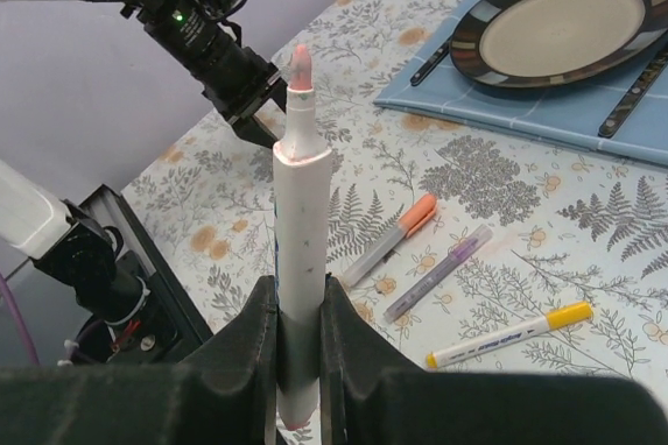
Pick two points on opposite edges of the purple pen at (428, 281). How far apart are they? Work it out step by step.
Physical size: about 11.9 cm
Opposite edges: (386, 319), (489, 228)
Size in pixels = sqrt((489 - 386)^2 + (319 - 228)^2) = 137 px
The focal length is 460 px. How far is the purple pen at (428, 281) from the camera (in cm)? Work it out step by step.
Depth = focal length * physical size / size in pixels = 460 * 11.9 / 137 = 40.0 cm
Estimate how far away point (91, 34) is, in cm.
67.6
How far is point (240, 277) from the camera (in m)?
0.514
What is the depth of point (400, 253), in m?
0.435
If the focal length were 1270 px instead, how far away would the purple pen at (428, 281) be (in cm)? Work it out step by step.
Depth = focal length * physical size / size in pixels = 1270 * 11.9 / 137 = 110.3 cm
